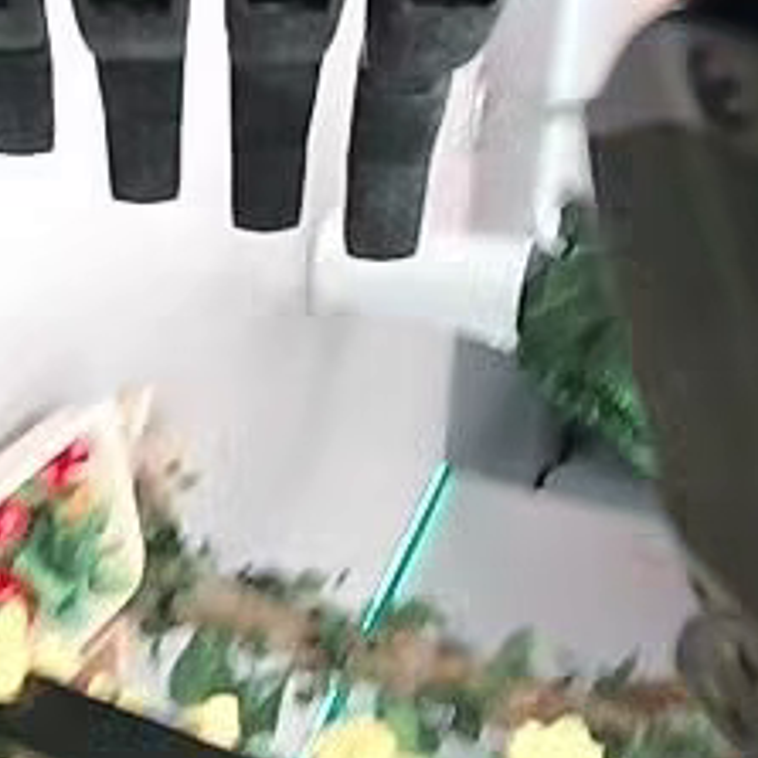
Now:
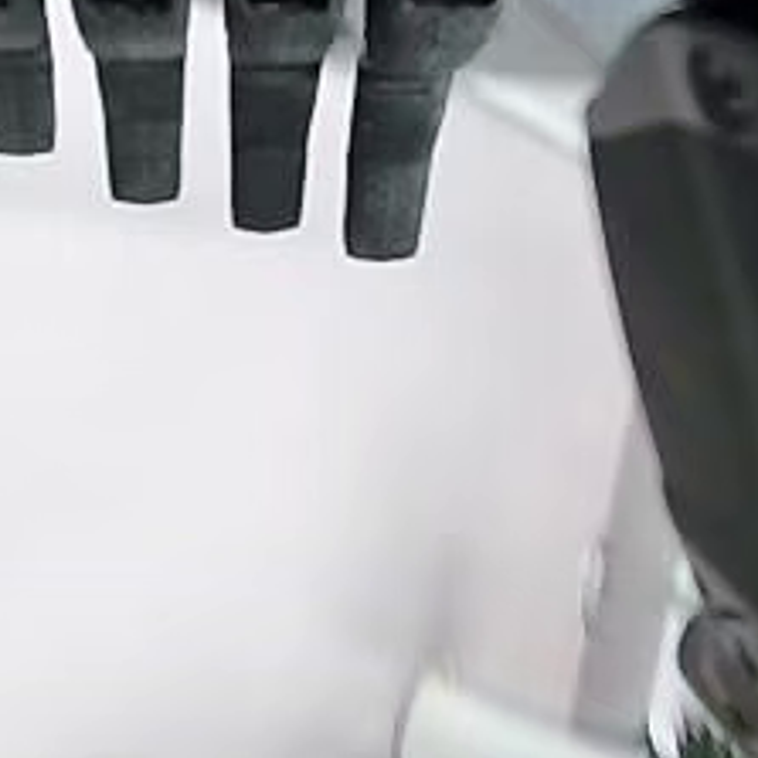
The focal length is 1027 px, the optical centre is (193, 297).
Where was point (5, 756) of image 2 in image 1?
out of view
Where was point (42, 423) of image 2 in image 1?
out of view
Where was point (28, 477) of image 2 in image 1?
out of view
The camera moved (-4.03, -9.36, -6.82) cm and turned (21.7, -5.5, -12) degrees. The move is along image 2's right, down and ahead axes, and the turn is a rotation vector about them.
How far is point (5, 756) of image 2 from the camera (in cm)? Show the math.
In image 1: out of view, so can't triangulate
Depth: about 113.0 cm
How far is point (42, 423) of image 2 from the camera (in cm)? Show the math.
In image 1: out of view, so can't triangulate
Depth: about 107.8 cm
